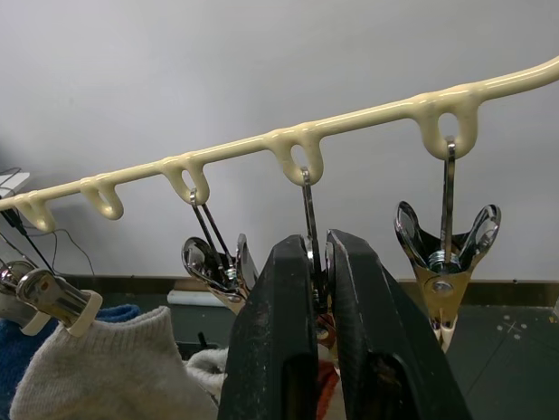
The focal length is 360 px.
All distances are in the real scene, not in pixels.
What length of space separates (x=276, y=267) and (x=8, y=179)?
3.659ft

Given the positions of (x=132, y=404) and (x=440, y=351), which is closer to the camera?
(x=440, y=351)

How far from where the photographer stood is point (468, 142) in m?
0.111

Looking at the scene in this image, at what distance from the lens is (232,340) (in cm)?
6.8

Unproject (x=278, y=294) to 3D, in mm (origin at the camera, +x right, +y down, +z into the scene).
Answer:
(0, 17, 72)

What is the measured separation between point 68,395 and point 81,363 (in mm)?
14

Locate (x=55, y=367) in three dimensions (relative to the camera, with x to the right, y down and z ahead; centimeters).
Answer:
(-10.0, 7.1, 16.0)

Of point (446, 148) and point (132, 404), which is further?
point (132, 404)

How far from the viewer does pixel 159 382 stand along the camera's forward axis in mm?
200

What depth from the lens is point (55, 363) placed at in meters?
0.160

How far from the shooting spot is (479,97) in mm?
104

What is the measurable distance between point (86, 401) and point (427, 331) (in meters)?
0.172

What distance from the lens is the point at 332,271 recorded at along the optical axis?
3.75 inches

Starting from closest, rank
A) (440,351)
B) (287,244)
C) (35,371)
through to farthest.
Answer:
(440,351)
(287,244)
(35,371)

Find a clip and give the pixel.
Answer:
(307, 217)

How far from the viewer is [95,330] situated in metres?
0.167

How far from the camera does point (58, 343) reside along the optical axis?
0.523 feet

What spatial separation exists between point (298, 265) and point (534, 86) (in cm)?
9.7
